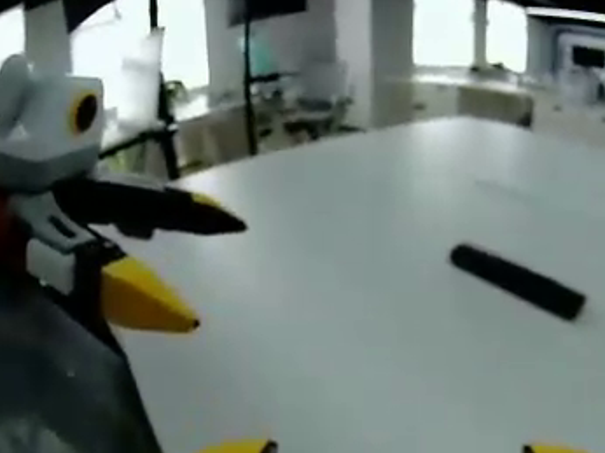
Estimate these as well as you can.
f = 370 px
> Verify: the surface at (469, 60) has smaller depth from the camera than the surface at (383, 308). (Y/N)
N
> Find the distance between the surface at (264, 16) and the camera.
1.77 meters
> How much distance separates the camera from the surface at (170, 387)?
0.27 meters
